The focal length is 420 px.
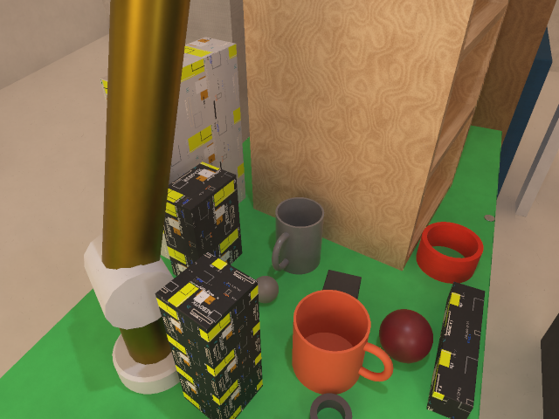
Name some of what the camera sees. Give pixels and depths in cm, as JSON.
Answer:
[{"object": "box", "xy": [458, 353], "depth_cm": 51.2}, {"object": "mug", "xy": [298, 239], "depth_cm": 62.0}, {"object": "ball", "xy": [405, 336], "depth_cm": 51.0}]

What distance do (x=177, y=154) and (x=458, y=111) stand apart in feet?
1.55

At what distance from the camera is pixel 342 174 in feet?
2.08

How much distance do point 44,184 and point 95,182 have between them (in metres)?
0.25

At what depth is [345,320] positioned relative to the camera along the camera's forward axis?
1.802 ft

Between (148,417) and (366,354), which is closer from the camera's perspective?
(148,417)

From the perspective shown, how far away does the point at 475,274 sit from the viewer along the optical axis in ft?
2.19

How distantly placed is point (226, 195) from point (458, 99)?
45.4 centimetres

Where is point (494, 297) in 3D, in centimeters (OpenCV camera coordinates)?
(77.8, 31.7, 152.5)

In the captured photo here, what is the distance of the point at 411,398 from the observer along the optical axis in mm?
510

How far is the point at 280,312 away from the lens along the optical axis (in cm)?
61.0

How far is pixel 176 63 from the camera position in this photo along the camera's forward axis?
0.33 meters

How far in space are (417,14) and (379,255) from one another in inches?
14.29

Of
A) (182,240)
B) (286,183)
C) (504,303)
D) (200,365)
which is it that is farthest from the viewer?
(504,303)

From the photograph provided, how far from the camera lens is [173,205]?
558 millimetres

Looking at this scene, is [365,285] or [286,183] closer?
[365,285]

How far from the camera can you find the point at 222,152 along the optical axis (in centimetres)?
70.5

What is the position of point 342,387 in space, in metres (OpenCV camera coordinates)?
(0.076, 0.214, 0.507)
